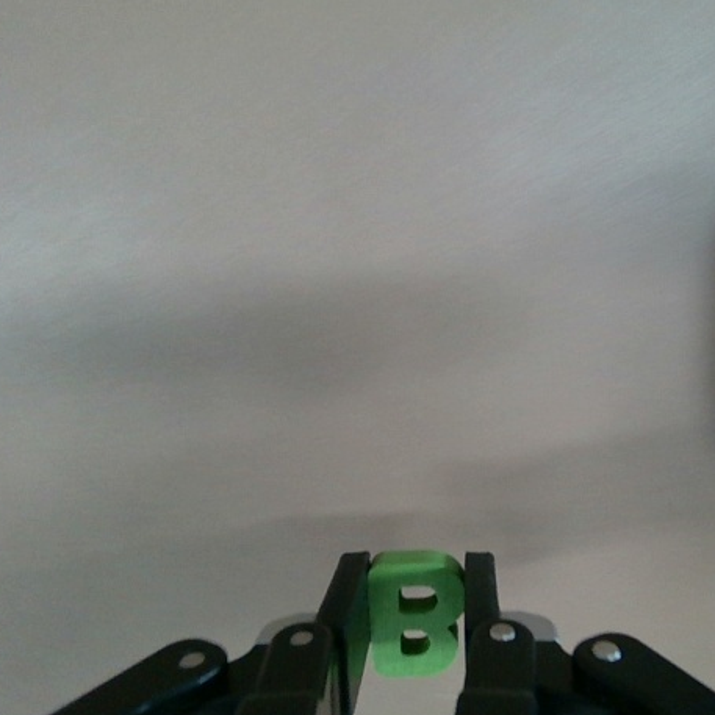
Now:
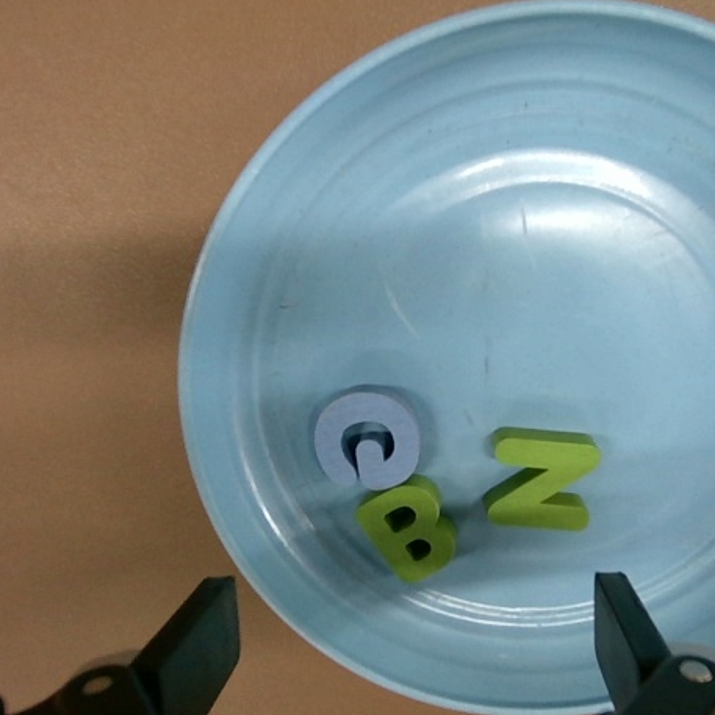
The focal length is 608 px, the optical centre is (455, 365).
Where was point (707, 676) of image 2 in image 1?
on the gripper
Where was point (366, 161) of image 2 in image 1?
out of view
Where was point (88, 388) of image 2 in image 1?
[615, 332]
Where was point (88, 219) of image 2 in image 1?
[634, 166]
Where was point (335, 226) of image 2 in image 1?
out of view
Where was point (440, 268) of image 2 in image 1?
out of view
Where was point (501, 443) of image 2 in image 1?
out of view
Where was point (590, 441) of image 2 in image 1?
out of view
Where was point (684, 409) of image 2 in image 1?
out of view
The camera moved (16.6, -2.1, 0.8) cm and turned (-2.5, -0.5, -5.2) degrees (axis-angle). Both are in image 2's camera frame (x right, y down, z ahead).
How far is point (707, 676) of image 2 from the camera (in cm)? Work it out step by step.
Same point in image 1: it moves with the camera, so can't triangulate
Depth ≈ 10.1 cm
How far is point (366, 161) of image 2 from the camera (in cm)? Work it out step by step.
Same point in image 1: out of view, so can't triangulate
Depth ≈ 15.8 cm
